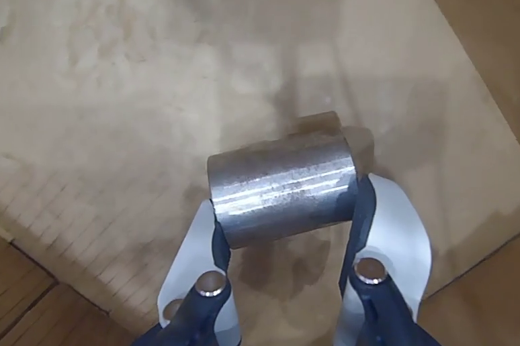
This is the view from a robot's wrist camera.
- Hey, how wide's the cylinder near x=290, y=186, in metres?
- 0.03 metres
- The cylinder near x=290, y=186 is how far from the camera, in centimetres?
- 11 centimetres
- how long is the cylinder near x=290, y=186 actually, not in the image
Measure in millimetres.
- 50 millimetres
